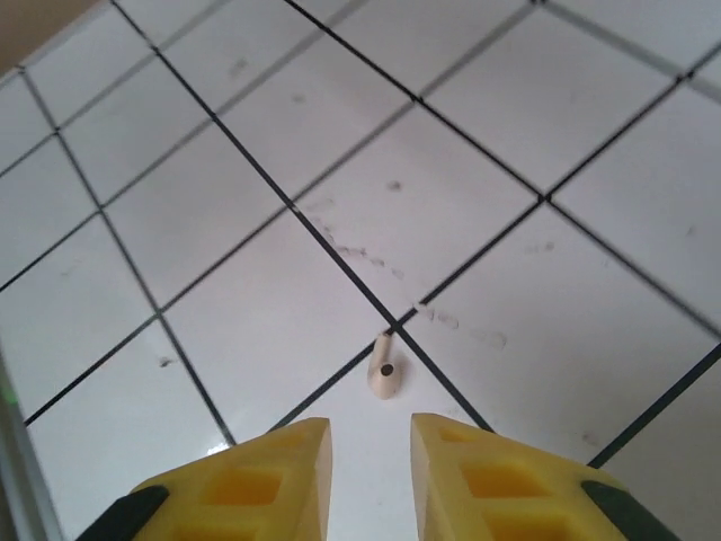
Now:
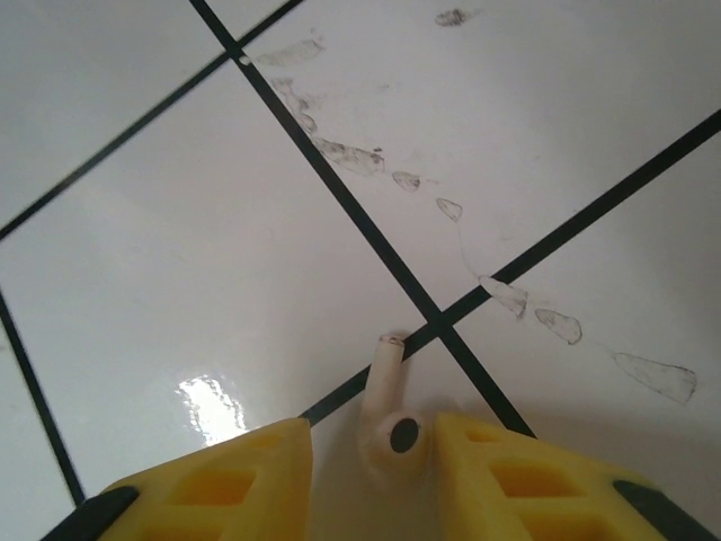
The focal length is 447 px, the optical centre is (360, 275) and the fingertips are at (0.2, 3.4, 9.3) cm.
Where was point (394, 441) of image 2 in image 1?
[383, 371]
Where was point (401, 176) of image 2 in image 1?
[375, 260]
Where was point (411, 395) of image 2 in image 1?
[387, 357]
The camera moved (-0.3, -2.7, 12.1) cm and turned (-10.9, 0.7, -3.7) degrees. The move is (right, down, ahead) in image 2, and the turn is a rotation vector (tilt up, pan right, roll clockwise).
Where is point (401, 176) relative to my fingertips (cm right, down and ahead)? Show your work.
Match in image 1: (375, 260)
Lens distortion: small
Without the rotation = (375, 260) rotated by (10.9, -0.7, 3.7) degrees = (374, 174)
Shift in x = 374 - 401 = -27 px
Pixels from centre = 374 - 360 = 14 px
Depth = (focal length · move right - pixels from centre · move ahead) / shift = (447 · (-0.3) - 14 · 12.1) / (-27) = (-134.1 - 169.4) / (-27) = -303.5 / (-27) = 11.2 cm
Right of the camera = (x - centre x) · depth / focal length = (401 - 360) · 11.2 / 447 = 1.0 cm
Down from the camera = (y - centre y) · depth / focal length = (176 - 275) · 11.2 / 447 = -2.5 cm
From the fingertips = (right, down, depth) - fingertips = (1.0, -2.5, 11.2) - (0.2, 3.4, 9.3) = (0.8, -5.9, 1.9) cm
Between the fingers? no
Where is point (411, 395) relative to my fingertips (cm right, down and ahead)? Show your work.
Match in image 1: (387, 357)
Lens distortion: small
Without the rotation = (387, 357) rotated by (10.9, -0.7, 3.7) degrees = (379, 272)
Shift in y = 272 - 395 = -123 px
Pixels from centre = 272 - 275 = -3 px
Depth = (focal length · move down - pixels from centre · move ahead) / shift = (447 · (-2.7) - (-3) · 12.1) / (-123) = (-1206.9 - (-36.3)) / (-123) = -1170.6 / (-123) = 9.5 cm
Right of the camera = (x - centre x) · depth / focal length = (411 - 360) · 9.5 / 447 = 1.1 cm
Down from the camera = (y - centre y) · depth / focal length = (395 - 275) · 9.5 / 447 = 2.6 cm
From the fingertips = (right, down, depth) - fingertips = (1.1, 2.6, 9.5) - (0.2, 3.4, 9.3) = (0.9, -0.8, 0.2) cm
Between the fingers? maybe
